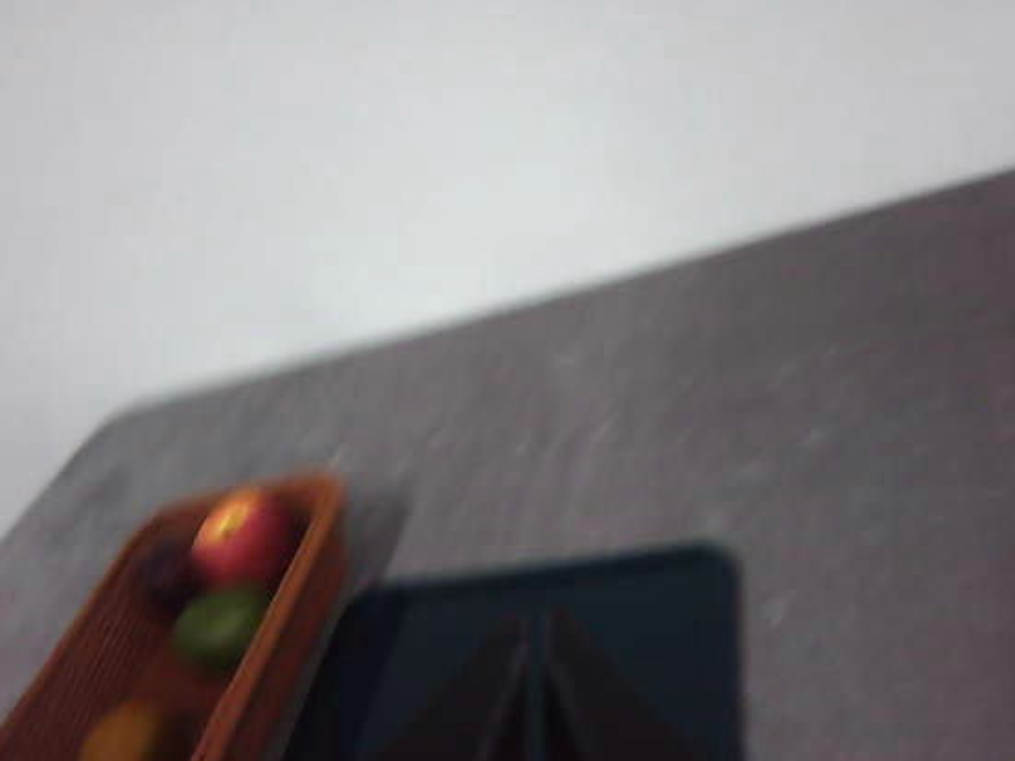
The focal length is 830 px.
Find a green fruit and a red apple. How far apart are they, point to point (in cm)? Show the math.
Green fruit: at (214, 631), depth ≈ 52.7 cm
Red apple: at (244, 542), depth ≈ 55.6 cm
Offset across the image ≈ 5.3 cm
Depth offset = 55.6 - 52.7 = 2.9 cm
Straight-line distance = sqrt(offset across the image^2 + depth offset^2) = sqrt(5.3^2 + 2.9^2) = 6.0 cm
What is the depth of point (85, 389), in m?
1.018
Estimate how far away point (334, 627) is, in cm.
57.1
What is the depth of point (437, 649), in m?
0.513
